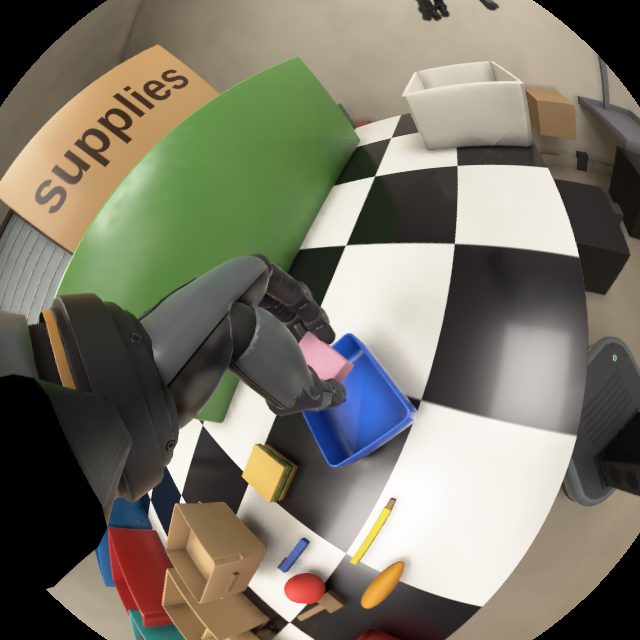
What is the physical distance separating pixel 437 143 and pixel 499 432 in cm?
58.6

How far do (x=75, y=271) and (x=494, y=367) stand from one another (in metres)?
0.555

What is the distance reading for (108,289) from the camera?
235mm

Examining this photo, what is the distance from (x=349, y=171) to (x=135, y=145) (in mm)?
560

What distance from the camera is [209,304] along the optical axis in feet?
0.238

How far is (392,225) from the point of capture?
0.386 meters

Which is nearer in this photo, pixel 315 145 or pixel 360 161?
pixel 315 145

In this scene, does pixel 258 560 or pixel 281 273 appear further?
pixel 258 560

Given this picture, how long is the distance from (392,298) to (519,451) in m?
0.266

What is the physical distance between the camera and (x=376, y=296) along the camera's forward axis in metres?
0.344

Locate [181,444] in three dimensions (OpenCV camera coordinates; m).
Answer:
(-0.372, 0.334, 0.482)

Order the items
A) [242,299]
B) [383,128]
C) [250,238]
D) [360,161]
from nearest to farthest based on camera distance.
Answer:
1. [242,299]
2. [250,238]
3. [360,161]
4. [383,128]

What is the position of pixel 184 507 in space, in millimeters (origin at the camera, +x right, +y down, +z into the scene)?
(-192, 266, 211)

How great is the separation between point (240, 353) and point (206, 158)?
0.409 meters

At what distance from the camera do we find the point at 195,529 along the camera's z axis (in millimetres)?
179

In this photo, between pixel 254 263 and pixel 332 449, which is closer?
pixel 254 263

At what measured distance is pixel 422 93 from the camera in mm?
282

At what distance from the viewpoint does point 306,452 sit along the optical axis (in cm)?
29.6

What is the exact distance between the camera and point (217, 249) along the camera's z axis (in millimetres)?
366

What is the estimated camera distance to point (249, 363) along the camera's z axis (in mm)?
85

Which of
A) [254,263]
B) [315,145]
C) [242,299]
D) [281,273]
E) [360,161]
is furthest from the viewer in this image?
[360,161]

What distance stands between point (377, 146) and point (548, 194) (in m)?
0.513

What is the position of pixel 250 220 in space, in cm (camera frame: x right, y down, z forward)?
(-13.4, -19.1, 40.4)
